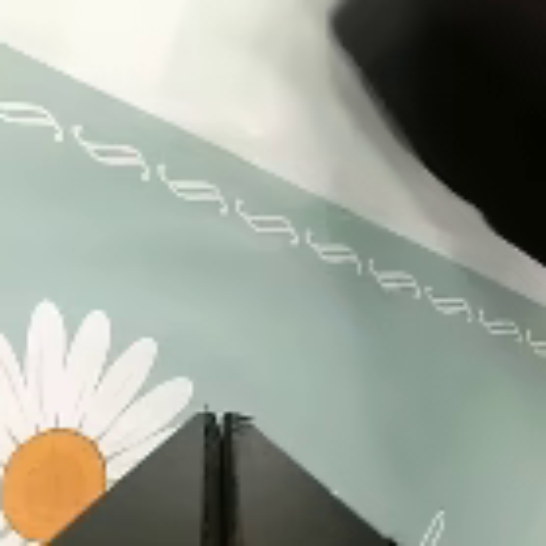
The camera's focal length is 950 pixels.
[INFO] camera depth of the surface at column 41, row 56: 31 cm
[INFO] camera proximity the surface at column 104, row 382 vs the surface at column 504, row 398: the surface at column 104, row 382
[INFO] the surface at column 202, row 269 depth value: 34 cm
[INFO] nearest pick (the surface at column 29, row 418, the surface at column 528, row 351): the surface at column 29, row 418
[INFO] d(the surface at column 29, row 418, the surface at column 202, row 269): 8 cm
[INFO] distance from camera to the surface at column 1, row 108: 30 cm
